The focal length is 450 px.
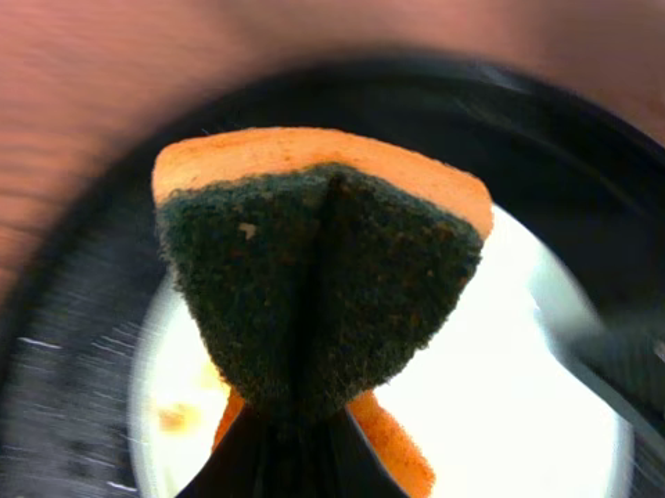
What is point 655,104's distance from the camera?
0.25 m

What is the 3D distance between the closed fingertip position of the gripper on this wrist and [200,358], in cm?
10.3

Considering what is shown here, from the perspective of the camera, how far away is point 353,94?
217mm

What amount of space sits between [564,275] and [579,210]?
0.03 m

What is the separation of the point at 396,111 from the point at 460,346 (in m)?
0.11

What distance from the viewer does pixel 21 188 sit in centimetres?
18.9

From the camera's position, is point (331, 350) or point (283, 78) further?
point (283, 78)

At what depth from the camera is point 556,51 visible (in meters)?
0.25

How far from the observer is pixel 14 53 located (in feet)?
0.66

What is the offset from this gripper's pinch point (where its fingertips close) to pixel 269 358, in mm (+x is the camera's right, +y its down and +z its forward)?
(-1, -16, -22)

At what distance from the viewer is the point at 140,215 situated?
191mm

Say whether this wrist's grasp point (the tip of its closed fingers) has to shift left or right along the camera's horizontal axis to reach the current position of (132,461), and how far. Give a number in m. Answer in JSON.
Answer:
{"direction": "left", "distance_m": 0.072}

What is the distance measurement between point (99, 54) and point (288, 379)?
205mm

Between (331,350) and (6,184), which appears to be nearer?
(331,350)

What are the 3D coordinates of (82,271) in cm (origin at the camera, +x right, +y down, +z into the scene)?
(-10.6, 1.0, 18.1)

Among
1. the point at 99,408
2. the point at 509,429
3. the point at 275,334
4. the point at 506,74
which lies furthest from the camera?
the point at 506,74

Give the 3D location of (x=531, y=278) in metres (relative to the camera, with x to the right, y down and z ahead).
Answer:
(0.091, 0.014, 0.217)

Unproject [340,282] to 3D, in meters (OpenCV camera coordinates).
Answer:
(0.001, 0.005, 0.072)

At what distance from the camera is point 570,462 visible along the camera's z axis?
0.20m

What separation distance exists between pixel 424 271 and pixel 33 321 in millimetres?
170

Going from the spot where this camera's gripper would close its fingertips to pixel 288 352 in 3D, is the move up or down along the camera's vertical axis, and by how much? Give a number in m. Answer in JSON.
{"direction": "up", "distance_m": 0.017}

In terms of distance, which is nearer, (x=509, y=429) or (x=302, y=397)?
(x=302, y=397)

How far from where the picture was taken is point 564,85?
9.60 inches

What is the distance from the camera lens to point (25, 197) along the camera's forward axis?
189 mm

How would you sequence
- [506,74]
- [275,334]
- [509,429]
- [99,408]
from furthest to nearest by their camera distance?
[506,74], [509,429], [99,408], [275,334]

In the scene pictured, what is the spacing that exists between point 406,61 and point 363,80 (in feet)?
0.09
